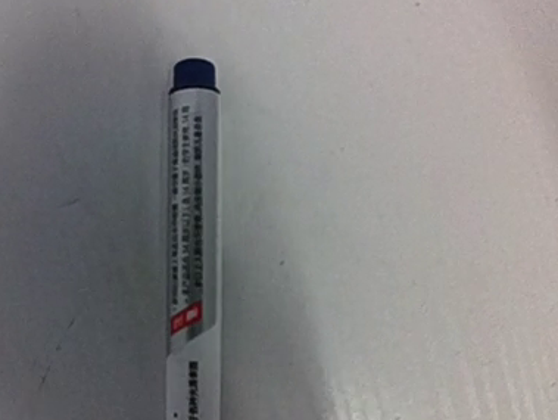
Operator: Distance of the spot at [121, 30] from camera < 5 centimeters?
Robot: no
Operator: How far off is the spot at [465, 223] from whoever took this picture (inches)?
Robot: Somewhere near 4.2 inches.
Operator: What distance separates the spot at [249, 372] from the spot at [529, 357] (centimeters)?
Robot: 6.5 centimeters
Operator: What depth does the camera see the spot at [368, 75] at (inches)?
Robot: Approximately 4.4 inches.
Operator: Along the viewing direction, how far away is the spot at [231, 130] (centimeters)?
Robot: About 10.6 centimeters.
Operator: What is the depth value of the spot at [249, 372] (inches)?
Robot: It's 3.8 inches away.
